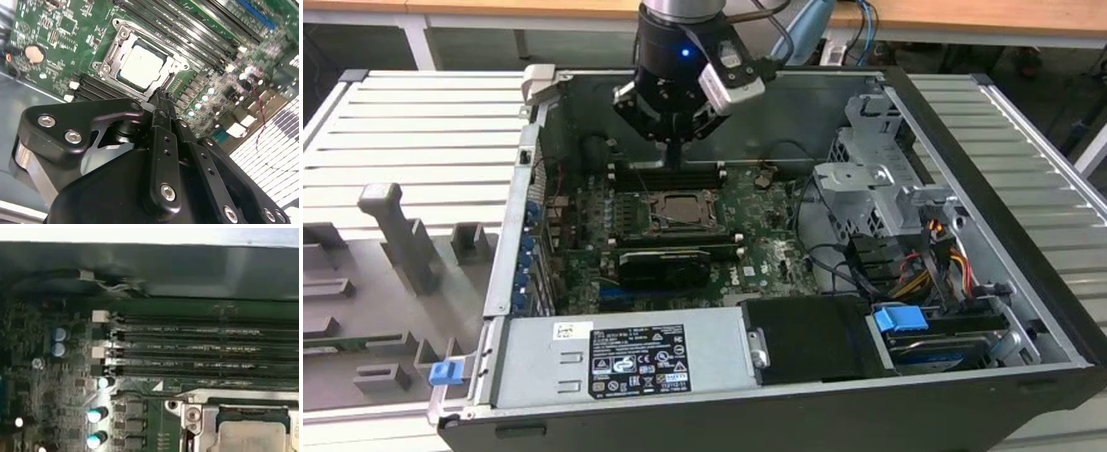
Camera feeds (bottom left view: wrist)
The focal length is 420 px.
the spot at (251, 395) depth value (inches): 9.3
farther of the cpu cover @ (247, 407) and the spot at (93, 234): cpu cover @ (247, 407)
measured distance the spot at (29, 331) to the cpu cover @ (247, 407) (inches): 5.4
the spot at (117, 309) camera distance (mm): 249
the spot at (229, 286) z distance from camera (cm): 21.1
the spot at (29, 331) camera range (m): 0.259
